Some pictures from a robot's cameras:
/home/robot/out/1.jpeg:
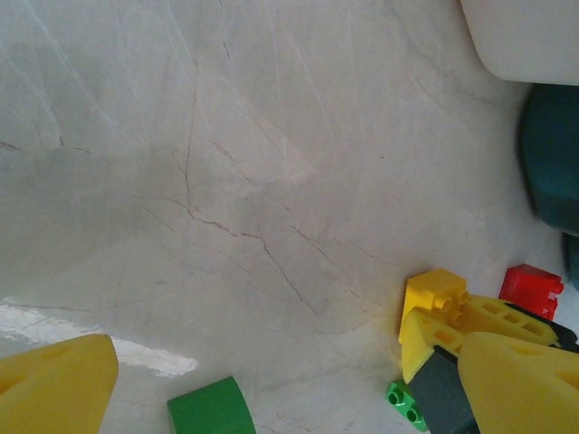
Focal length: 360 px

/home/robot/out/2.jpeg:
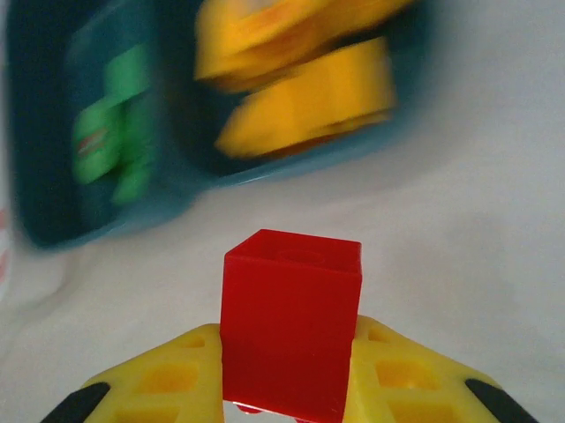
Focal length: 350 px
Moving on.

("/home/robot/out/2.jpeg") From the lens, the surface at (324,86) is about 0.185 m away.
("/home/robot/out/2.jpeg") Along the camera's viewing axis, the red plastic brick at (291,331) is 0.075 m out.
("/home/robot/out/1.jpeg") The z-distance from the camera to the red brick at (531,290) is 0.289 m.
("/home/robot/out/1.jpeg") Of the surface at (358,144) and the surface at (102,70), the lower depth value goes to the surface at (102,70).
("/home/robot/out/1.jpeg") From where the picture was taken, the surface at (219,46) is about 0.123 m away.
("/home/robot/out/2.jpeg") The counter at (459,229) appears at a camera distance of 0.182 m.
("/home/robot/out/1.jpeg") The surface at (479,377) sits 0.084 m from the camera.
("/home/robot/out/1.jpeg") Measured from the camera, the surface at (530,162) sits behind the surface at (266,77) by 0.107 m.
